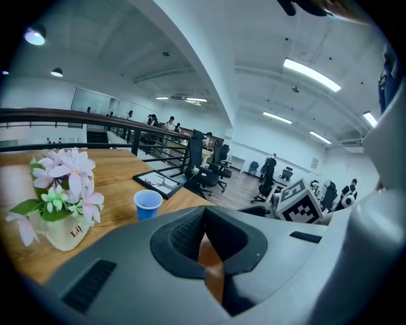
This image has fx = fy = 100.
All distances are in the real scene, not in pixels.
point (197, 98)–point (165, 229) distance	5.28 meters.
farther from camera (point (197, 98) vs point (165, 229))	Point (197, 98).
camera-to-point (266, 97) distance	3.03 meters.
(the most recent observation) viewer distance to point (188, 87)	3.97 meters.
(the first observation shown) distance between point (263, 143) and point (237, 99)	2.61 meters.
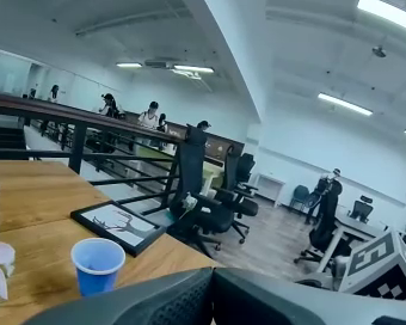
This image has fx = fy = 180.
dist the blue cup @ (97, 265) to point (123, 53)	6.86 meters.
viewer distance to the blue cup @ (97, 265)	0.23 meters.
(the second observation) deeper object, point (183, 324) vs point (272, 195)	Point (272, 195).
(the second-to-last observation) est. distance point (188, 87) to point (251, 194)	5.17 meters.
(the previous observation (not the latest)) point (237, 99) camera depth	3.83 meters.
